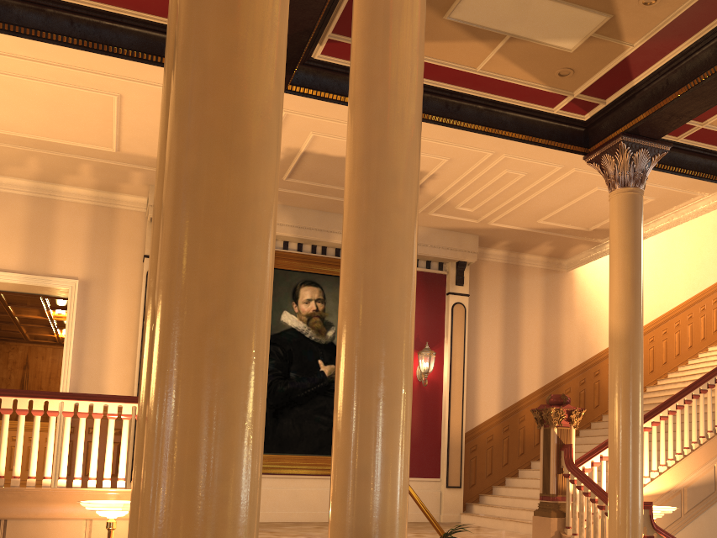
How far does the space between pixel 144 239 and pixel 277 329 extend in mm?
2389

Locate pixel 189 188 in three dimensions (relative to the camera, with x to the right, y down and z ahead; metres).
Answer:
(-0.49, -0.23, 2.23)

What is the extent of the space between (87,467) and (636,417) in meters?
7.42

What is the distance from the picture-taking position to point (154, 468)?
2.03 m

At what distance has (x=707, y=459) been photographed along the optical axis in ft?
29.7

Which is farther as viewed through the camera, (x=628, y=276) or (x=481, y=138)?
(x=481, y=138)

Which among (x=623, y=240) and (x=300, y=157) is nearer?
(x=623, y=240)

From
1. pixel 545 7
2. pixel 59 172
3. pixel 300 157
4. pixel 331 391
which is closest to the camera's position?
pixel 545 7

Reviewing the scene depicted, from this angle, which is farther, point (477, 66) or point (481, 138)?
point (481, 138)

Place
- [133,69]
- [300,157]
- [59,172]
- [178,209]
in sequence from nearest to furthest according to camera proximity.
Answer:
[178,209], [133,69], [300,157], [59,172]

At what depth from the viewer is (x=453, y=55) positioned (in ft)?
23.7

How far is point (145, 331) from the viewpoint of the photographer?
2.98 m

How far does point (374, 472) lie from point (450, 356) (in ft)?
30.3

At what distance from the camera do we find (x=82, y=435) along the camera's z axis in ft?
22.5

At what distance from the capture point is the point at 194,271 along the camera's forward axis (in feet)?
7.05

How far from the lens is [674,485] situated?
878 cm

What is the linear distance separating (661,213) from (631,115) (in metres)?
3.92

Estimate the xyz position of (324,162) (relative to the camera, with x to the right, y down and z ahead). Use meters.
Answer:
(-0.45, -1.36, 9.94)

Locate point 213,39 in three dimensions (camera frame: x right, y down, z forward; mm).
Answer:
(-437, -672, 2344)

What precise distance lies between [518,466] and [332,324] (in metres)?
4.19

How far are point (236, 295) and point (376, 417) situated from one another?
115 cm

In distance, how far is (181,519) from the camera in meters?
1.96

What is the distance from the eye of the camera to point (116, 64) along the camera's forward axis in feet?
25.9
